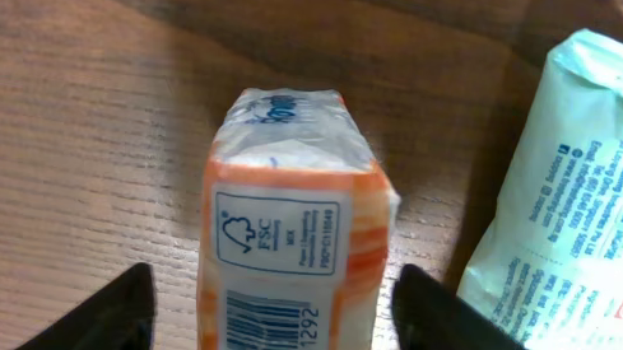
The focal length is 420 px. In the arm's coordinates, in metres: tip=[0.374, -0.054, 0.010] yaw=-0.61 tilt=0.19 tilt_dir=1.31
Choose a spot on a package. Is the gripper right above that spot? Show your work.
Package: pixel (300, 199)
Where the gripper would land: (266, 287)
Offset right in the picture ≈ 0.006 m
Offset up in the picture ≈ 0.033 m
Picture right, in the arm's axes = (cos(yaw), sin(yaw)) = (cos(-0.61), sin(-0.61)) = (0.820, -0.573)
Picture up, in the arm's axes = (-sin(yaw), cos(yaw)) = (0.573, 0.820)
Move = offset right × picture right + offset up × picture up = 0.006 × (0.820, -0.573) + 0.033 × (0.573, 0.820) = (0.024, 0.024) m
New position = tip + move = (0.374, -0.054) + (0.024, 0.024) = (0.398, -0.030) m
Distance to move = √(0.024² + 0.024²) = 0.034 m
Lined up (within 0.02 m)? 0.034 ≥ 0.02, so no
